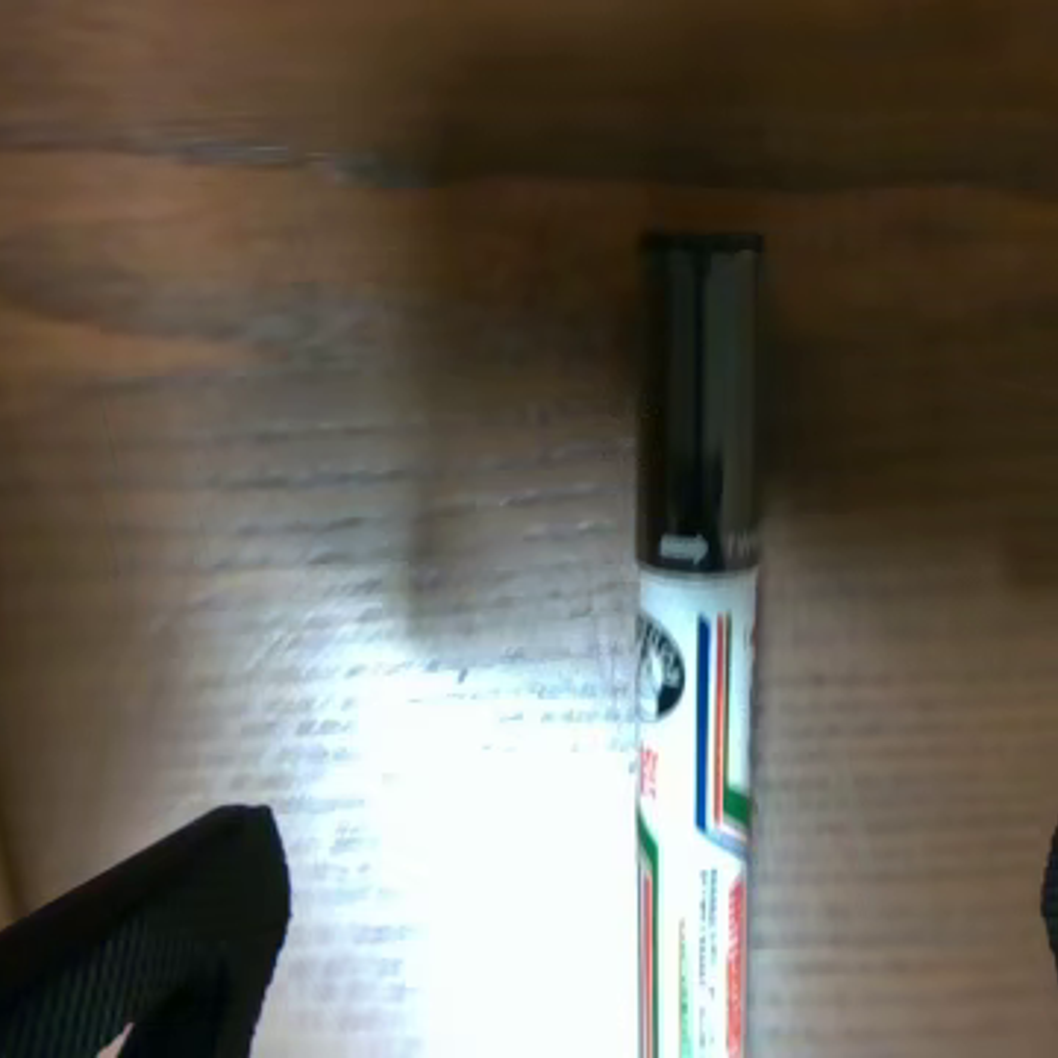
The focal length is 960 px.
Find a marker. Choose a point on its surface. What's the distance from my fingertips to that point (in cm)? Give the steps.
Where the fingertips would meet: pixel (653, 875), depth ≈ 9.5 cm
Marker: pixel (700, 265), depth ≈ 10.7 cm
Ahead = object depth − fingertip depth = 10.7 − 9.5 = 1.2 cm
Right of the fingertips ≈ 0.5 cm
Down from the fingertips ≈ -6.4 cm
Straight-line distance = √(ahead² + right² + down²) = √(1.2² + 0.5² + (-6.4)²) = 6.5 cm
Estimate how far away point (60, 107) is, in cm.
11.1
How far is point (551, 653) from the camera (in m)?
0.128
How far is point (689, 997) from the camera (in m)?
0.123
